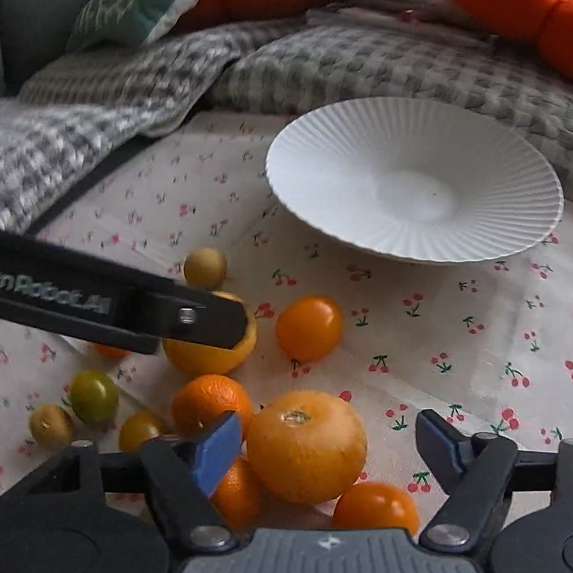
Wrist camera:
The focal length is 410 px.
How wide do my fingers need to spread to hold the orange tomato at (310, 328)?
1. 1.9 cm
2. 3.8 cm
2
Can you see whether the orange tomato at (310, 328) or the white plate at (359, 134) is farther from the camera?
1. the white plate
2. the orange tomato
1
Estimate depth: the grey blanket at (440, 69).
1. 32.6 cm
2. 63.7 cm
1
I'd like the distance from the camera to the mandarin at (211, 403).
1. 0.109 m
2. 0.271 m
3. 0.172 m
3
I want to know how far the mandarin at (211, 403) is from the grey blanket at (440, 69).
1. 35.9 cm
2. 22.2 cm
1
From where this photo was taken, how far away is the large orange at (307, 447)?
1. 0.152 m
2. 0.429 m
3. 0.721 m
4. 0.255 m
1
